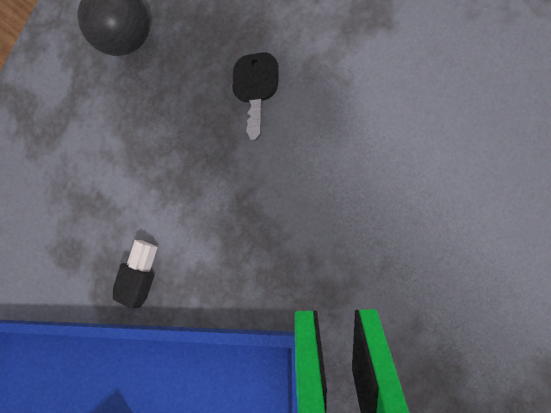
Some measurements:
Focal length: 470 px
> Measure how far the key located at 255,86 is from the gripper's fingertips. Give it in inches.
7.4
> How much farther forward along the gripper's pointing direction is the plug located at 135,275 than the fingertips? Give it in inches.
5.8
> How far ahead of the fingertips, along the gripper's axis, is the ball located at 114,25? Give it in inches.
8.1
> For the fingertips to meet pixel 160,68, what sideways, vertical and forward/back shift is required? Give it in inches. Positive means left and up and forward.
3.2, 0.8, 8.7
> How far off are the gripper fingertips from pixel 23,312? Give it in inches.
10.9
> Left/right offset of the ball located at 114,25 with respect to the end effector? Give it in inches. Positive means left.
4.0
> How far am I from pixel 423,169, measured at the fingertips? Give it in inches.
5.7
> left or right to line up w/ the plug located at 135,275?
left
